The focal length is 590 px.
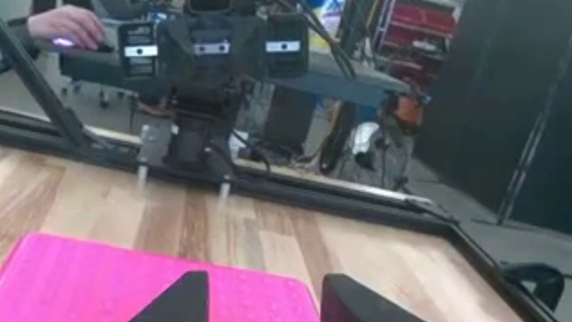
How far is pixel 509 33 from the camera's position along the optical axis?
4.164m

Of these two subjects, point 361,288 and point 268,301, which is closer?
point 361,288

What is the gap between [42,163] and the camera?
2.226ft

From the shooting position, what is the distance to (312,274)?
0.593m

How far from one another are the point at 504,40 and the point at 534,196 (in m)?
1.080

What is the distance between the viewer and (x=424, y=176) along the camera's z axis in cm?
449.5

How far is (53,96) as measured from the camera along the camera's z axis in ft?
2.292

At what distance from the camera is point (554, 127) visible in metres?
3.786

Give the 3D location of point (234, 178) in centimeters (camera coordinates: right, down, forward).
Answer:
(-6.8, 2.3, 75.5)

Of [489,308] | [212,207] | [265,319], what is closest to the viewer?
[265,319]

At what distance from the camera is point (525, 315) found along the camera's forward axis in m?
0.632

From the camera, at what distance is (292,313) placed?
0.375 m

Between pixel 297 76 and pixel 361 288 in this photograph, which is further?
pixel 297 76

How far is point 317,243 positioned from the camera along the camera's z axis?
672 millimetres

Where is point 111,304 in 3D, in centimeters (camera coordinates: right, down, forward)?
(-9.9, 8.2, 32.2)

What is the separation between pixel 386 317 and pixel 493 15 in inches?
181.74

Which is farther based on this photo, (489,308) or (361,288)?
(489,308)

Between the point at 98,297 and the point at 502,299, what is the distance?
18.98 inches

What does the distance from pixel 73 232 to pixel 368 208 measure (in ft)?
1.351

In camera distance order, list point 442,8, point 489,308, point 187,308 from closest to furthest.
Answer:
point 187,308 → point 489,308 → point 442,8

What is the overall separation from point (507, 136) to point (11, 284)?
156.81 inches

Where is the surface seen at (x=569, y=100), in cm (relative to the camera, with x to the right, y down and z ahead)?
(166.2, -35.1, 375.1)

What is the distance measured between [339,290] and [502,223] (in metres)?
4.072
